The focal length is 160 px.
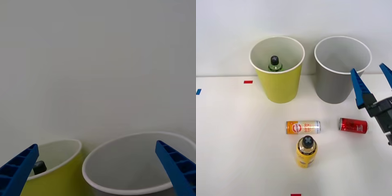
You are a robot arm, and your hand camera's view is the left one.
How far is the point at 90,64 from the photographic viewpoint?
1.250 ft

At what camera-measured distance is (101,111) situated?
40.5 cm

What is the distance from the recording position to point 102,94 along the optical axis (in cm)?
39.2

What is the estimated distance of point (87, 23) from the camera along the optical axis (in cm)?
36.1

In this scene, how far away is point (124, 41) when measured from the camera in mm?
342

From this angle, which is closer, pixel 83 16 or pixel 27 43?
pixel 83 16

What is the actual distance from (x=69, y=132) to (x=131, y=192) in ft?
0.942

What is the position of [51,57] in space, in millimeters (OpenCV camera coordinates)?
(-118, -105, 413)

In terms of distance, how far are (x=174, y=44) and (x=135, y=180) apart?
1.036ft

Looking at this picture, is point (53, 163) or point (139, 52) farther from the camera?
point (53, 163)

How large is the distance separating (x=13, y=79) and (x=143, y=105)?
1.248 ft

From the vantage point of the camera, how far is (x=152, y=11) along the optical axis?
31.2cm

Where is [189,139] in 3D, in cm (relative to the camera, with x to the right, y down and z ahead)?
(16.8, 7.7, 29.2)

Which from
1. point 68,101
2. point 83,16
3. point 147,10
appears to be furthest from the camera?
point 68,101

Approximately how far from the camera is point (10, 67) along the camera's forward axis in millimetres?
471

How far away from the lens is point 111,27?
13.57 inches

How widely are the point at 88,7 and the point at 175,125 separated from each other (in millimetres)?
325

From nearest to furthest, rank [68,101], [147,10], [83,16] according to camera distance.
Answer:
[147,10]
[83,16]
[68,101]

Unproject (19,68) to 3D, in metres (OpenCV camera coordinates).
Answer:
(-0.225, -0.086, 0.459)

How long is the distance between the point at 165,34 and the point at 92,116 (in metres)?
0.249

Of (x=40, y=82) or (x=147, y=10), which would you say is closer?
(x=147, y=10)

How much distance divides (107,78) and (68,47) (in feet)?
0.403

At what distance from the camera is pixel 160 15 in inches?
12.15
